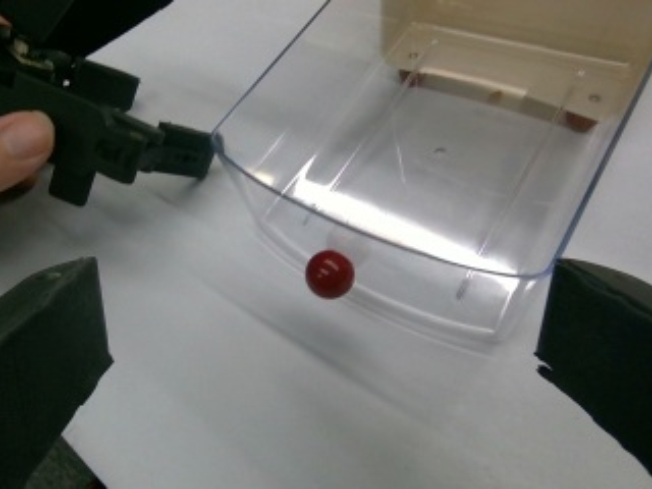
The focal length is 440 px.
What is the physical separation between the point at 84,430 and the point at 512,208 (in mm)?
202

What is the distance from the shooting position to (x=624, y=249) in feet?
0.628

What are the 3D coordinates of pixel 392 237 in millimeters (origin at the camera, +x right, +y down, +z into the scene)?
(29, -3, 205)

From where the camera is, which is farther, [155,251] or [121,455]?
[155,251]

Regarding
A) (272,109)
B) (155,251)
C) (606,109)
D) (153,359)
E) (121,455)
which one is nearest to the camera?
(121,455)

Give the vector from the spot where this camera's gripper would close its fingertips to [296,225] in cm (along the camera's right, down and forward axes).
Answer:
(-1.3, -1.6, 10.1)

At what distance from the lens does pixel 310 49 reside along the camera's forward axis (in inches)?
12.02

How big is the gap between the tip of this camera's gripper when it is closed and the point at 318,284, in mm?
40

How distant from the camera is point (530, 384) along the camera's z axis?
162 millimetres

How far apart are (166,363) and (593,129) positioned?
9.20 inches

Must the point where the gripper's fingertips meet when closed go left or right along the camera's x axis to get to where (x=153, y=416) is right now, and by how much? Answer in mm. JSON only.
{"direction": "left", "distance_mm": 64}

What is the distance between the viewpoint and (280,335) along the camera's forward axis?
7.08 inches

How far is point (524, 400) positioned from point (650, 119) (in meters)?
0.167

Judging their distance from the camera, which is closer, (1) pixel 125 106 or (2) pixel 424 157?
(2) pixel 424 157

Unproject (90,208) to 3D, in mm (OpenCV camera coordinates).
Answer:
(-129, -20, 232)

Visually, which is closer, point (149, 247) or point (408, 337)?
point (408, 337)

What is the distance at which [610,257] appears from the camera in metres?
0.190

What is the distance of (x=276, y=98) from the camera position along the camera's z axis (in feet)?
0.902

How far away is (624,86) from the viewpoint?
24.8cm

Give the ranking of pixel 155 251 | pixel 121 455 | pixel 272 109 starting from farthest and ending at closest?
pixel 272 109 → pixel 155 251 → pixel 121 455

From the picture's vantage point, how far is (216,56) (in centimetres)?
31.2

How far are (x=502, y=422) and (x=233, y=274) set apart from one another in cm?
12.0

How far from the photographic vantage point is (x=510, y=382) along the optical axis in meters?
0.163

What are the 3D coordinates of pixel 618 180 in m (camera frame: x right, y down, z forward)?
(0.132, -0.029, 0.213)

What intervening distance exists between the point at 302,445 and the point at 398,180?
0.433 feet

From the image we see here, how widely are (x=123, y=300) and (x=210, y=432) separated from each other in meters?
0.076

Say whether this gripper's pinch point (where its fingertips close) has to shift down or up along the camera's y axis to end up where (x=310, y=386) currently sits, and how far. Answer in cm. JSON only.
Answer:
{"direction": "down", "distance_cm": 4.7}
